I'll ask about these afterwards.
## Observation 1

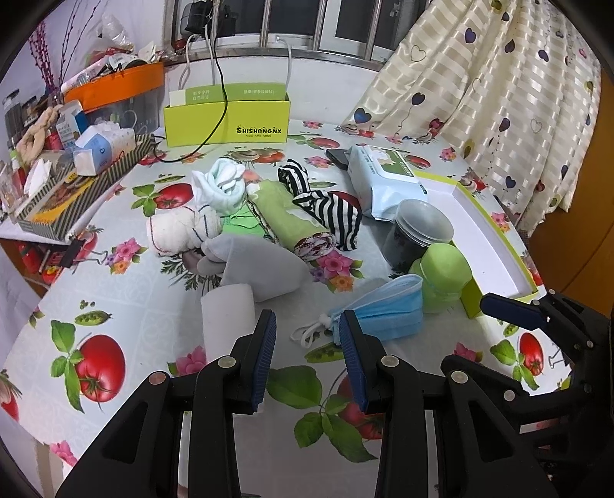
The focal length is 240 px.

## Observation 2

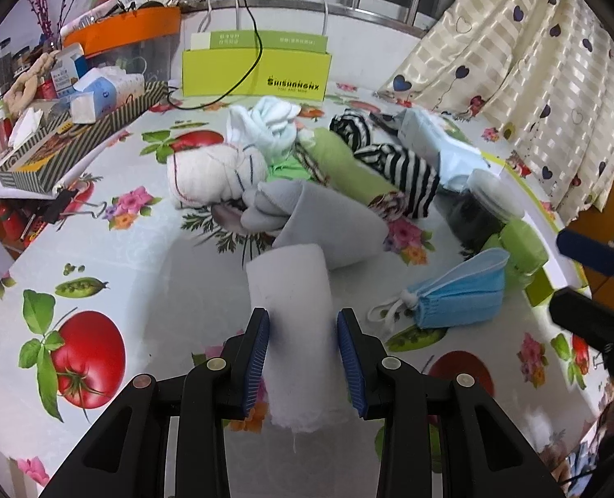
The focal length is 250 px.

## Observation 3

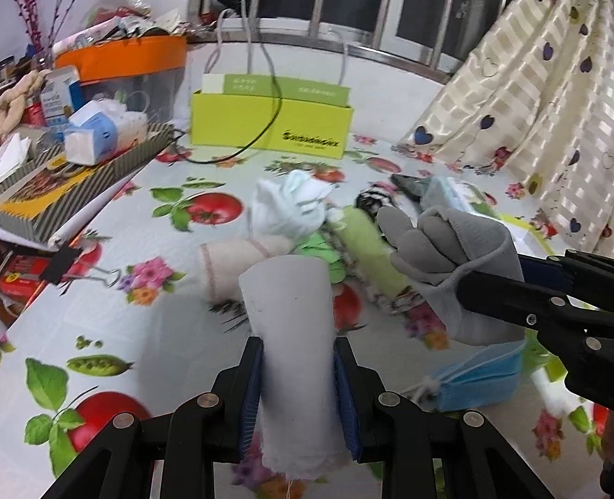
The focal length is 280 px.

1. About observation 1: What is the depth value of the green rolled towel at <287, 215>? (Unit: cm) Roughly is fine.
23 centimetres.
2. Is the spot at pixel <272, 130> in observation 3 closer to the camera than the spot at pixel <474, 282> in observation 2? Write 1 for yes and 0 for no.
0
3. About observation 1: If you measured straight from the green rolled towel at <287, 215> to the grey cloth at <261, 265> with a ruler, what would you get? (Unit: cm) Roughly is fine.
7 centimetres.
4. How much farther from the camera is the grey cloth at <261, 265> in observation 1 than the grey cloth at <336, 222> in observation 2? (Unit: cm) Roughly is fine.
4 centimetres.
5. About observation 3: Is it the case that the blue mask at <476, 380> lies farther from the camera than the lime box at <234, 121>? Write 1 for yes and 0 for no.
0
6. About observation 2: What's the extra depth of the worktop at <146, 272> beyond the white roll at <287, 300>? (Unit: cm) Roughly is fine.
2 centimetres.
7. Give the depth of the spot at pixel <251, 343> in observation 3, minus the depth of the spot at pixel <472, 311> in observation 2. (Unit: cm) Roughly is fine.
-4 centimetres.
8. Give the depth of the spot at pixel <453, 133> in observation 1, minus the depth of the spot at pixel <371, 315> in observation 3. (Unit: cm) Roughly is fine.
33 centimetres.
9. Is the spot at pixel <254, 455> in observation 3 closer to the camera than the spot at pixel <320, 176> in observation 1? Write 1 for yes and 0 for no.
1
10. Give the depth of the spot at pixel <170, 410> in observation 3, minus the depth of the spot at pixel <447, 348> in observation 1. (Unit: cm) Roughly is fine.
-5 centimetres.
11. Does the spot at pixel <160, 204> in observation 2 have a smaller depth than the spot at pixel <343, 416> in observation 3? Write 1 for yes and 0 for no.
0
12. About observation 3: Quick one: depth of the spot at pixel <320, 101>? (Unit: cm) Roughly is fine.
42 centimetres.
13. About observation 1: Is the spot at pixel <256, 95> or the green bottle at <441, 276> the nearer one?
The green bottle at <441, 276>.
